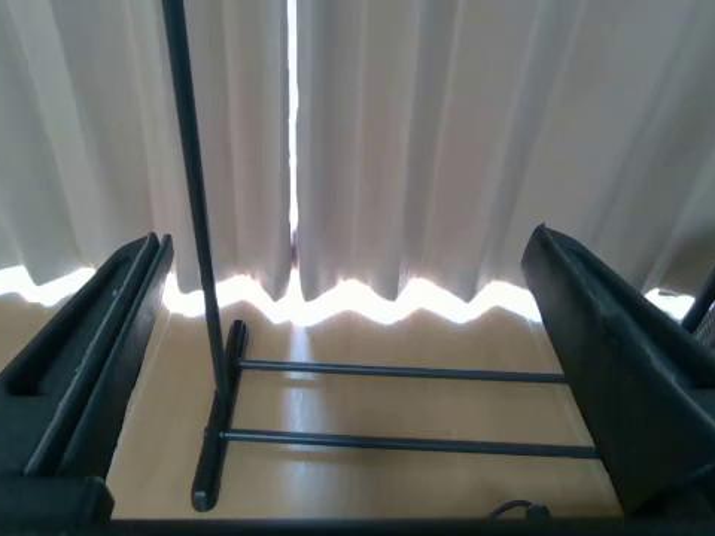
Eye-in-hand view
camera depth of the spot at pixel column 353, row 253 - 104.3 cm
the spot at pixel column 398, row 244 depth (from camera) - 100.0 cm
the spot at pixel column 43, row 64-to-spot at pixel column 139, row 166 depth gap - 12.9 cm
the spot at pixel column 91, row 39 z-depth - 76.4 cm
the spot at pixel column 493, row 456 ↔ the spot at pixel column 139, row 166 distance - 84.8 cm
